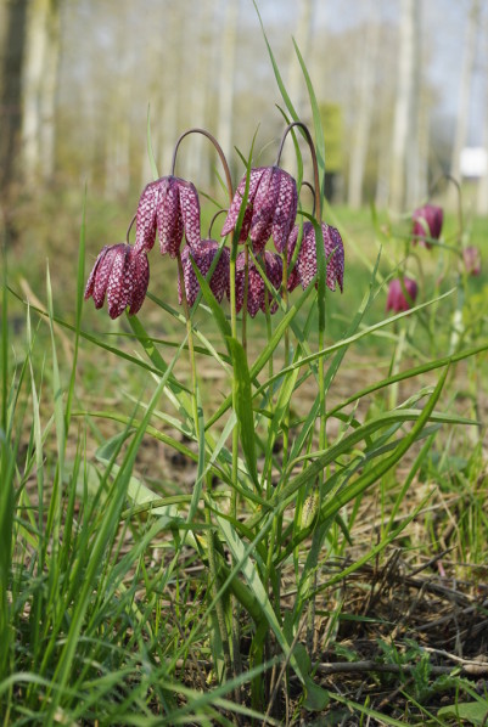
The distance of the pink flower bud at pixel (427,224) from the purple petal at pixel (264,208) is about 0.44 m.
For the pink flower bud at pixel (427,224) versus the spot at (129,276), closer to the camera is the spot at (129,276).
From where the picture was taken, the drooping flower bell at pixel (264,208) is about 0.56 m away.
